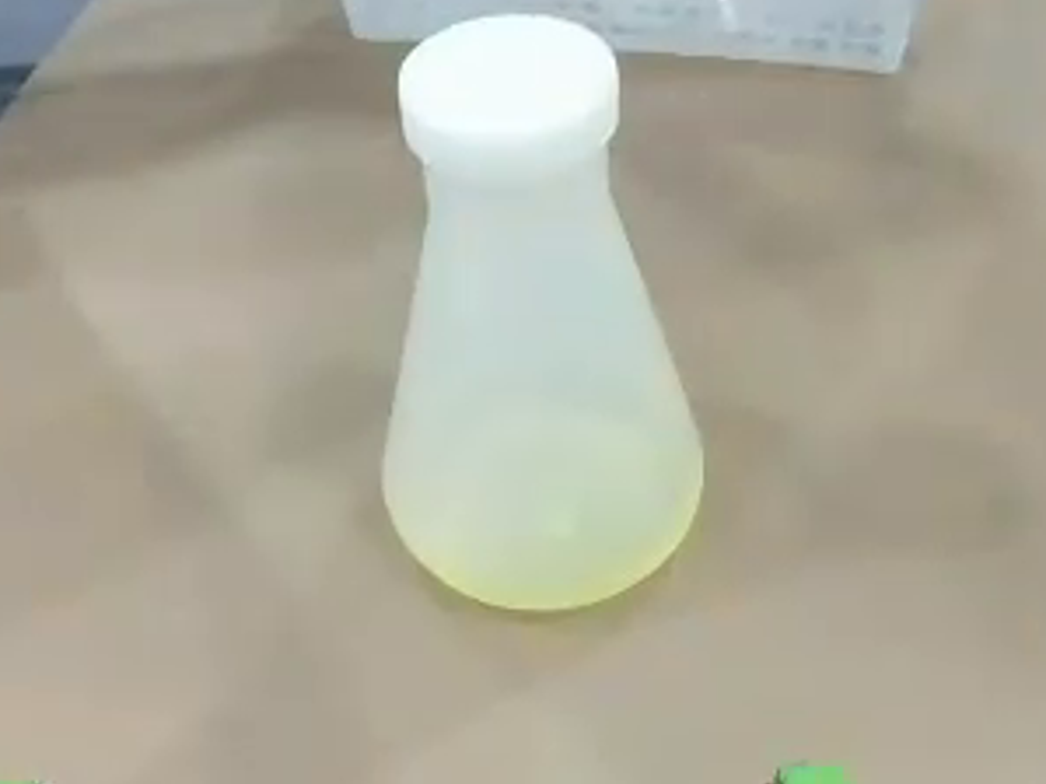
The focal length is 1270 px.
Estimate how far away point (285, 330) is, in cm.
48.4
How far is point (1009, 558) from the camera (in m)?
0.381
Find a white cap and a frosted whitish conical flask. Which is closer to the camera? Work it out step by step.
White cap: at (505, 96), depth: about 28.3 cm
Frosted whitish conical flask: at (543, 449), depth: about 34.9 cm
Comparison: 28.3 < 34.9
Closer: white cap
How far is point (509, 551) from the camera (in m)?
0.378
